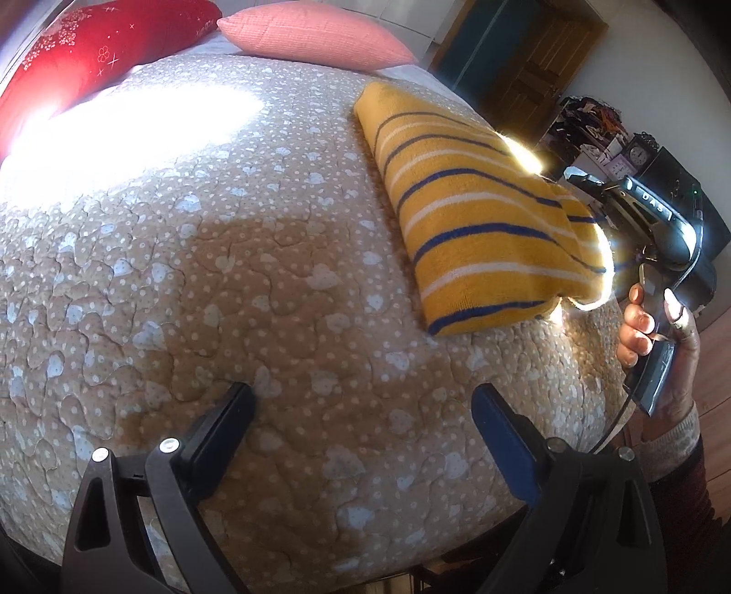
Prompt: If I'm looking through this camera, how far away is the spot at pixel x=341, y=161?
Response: 23 cm

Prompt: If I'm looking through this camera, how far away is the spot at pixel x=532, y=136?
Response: 187 cm

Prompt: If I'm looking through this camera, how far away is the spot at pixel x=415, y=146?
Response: 18 cm

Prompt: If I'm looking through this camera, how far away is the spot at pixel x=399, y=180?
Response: 19 cm

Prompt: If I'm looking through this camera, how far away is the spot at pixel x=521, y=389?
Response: 16 cm

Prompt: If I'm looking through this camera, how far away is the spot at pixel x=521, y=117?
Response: 193 cm

